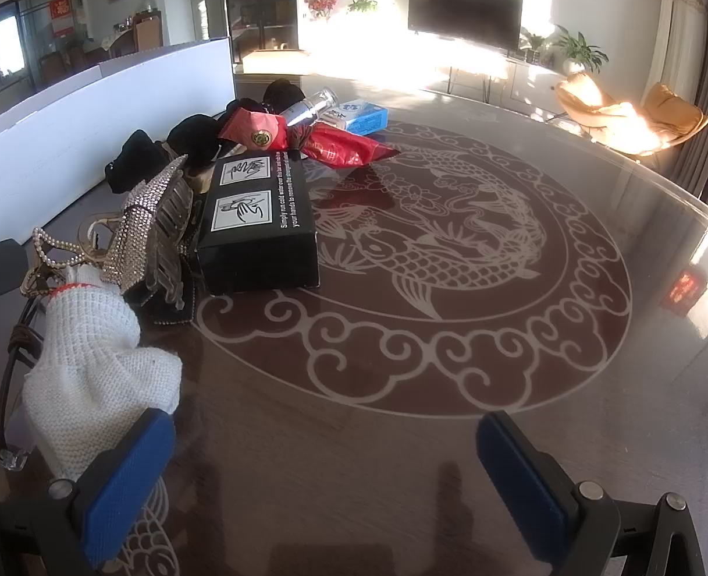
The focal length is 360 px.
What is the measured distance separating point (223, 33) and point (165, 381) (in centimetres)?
449.9

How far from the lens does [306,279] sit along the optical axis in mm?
184

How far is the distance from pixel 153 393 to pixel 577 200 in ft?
1.192

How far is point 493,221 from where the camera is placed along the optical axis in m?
0.247

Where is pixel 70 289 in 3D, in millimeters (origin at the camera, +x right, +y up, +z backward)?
(-113, 1, -110)

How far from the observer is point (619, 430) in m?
0.133

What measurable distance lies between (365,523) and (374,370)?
0.067 meters

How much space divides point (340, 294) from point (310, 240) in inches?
1.41

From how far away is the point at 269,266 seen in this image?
171mm

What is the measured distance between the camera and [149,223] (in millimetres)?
141

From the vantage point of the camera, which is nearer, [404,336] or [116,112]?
[404,336]

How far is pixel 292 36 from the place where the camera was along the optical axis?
2632mm

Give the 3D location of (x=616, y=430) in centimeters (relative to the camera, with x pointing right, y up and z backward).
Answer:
(13.4, -6.7, -13.3)

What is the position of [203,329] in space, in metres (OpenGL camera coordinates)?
(-0.075, -0.020, -0.167)

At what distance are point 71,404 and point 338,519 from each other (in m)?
0.102

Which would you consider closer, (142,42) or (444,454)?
(444,454)

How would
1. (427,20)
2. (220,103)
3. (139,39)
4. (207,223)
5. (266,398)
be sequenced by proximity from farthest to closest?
(139,39), (427,20), (220,103), (207,223), (266,398)

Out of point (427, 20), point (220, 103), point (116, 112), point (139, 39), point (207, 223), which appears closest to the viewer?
point (207, 223)

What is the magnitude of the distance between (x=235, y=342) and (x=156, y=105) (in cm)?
28.8

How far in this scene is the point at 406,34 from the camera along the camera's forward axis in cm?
230.5

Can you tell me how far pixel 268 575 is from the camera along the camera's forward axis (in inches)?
3.61

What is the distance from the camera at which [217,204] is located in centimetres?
17.7

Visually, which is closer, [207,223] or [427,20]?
[207,223]
